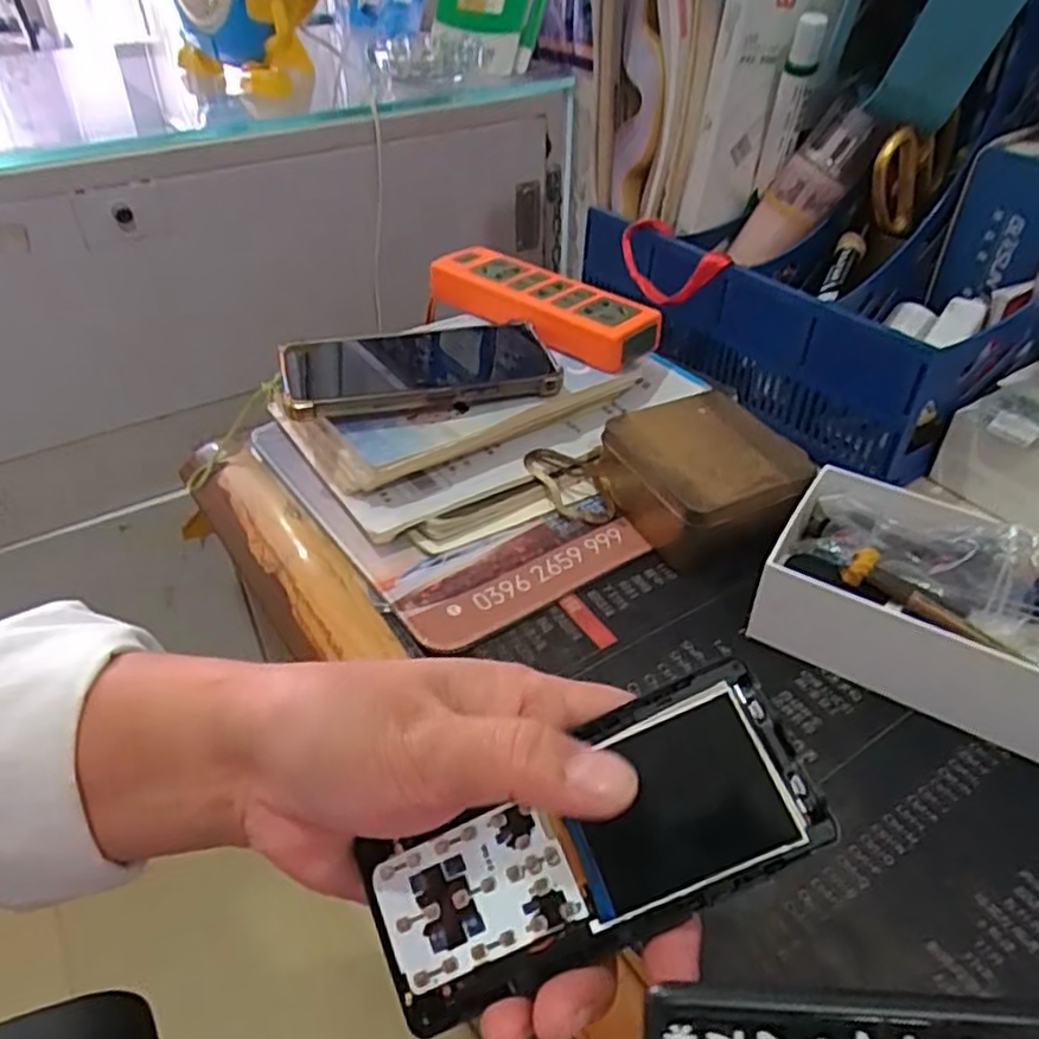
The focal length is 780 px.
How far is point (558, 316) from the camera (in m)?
0.540
